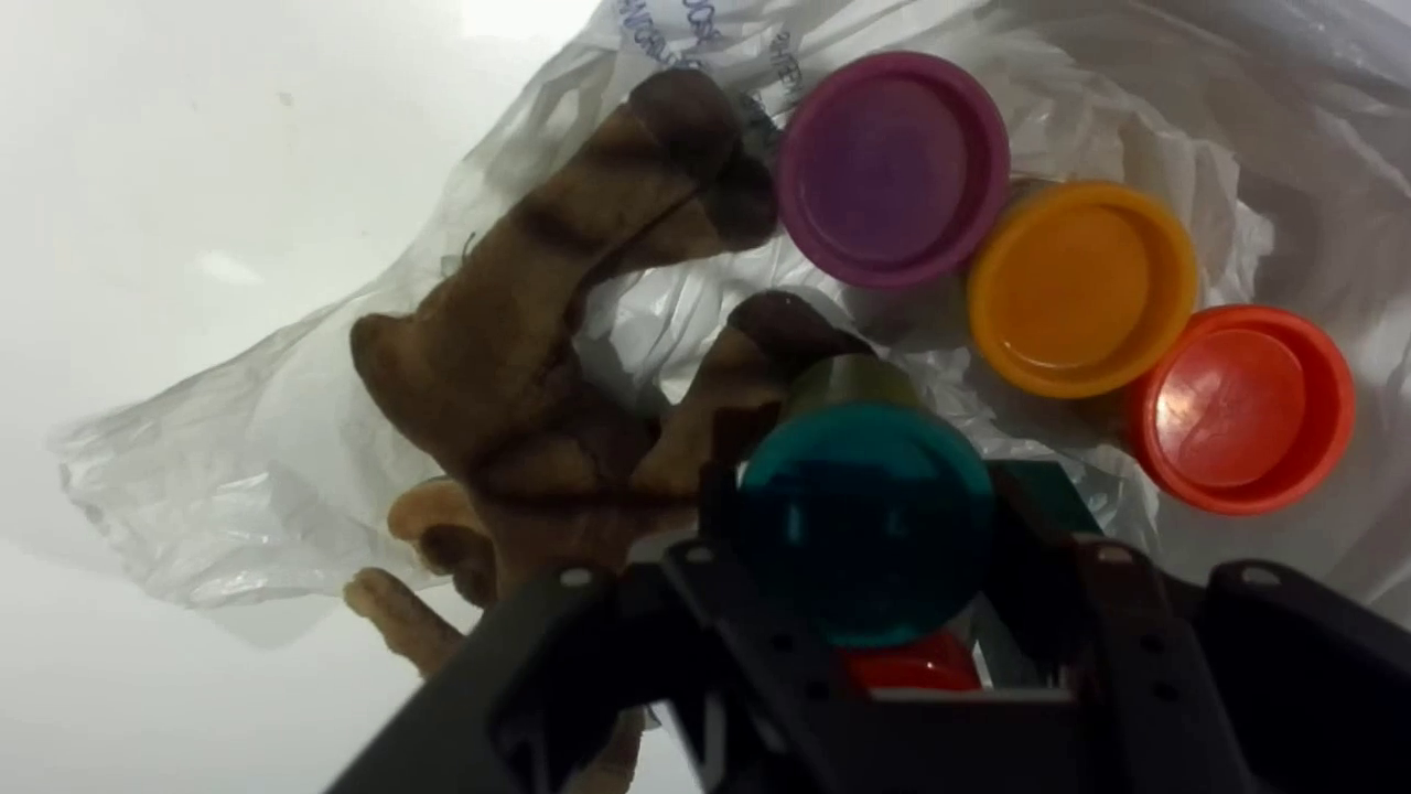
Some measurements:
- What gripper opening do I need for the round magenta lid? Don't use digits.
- five centimetres
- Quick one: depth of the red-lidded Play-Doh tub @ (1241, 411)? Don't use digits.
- twenty centimetres
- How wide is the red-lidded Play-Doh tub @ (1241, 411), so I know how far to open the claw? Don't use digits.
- five centimetres
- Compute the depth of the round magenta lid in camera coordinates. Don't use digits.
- eighteen centimetres
